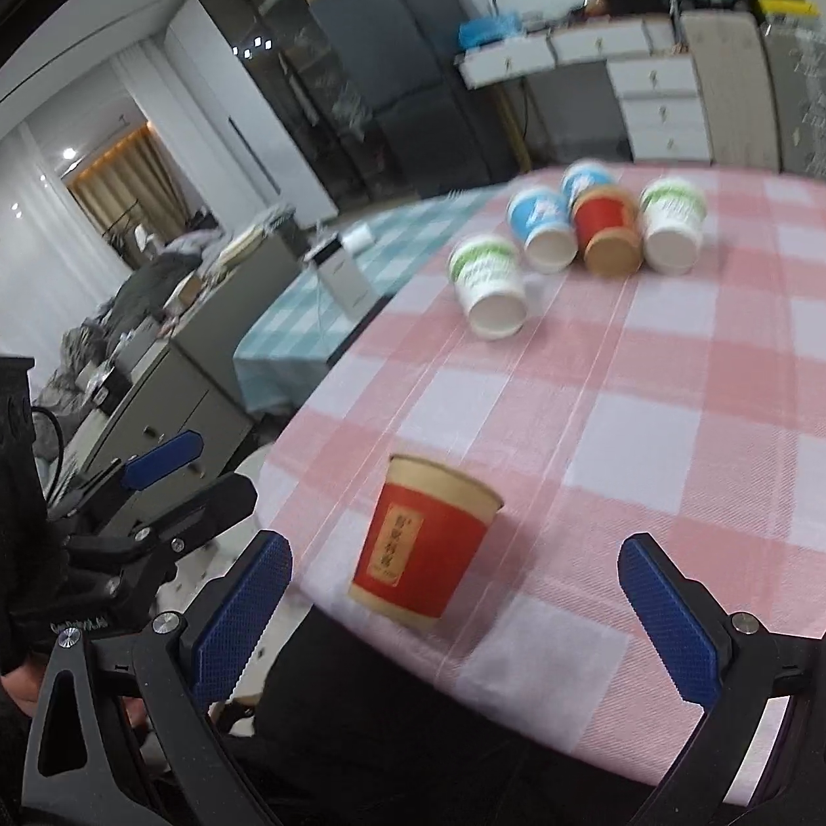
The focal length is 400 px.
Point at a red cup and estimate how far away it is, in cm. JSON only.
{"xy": [434, 513], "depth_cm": 19.9}
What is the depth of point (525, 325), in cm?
35.5
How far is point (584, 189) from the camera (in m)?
0.372
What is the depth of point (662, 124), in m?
1.121
